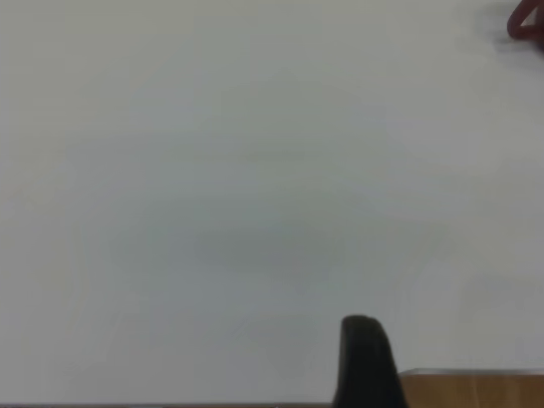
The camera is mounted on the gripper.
[request] How far into the scene is the point at (533, 9), counting from the camera, in cm?
[reply] 55.2
[request] Compute the norm of the vector from the point at (254, 65) to the point at (283, 284). Report lengths in cm.
[reply] 21.7
[request] camera distance: the point at (283, 284) less than the point at (254, 65)?
[reply] Yes
[request] Less than 100 cm between the lens and the point at (260, 210)?
[reply] Yes
[request] How far does the camera sit from the point at (279, 239), in cm?
[reply] 50.1
[request] Range to the point at (226, 140), in cm?
[reply] 54.2
[request] Find the depth of the point at (313, 169). Report lengths in cm.
[reply] 53.0
[request] Kindly provide the distance between the point at (260, 210) and the point at (226, 140). Report lengths in cm.
[reply] 7.4
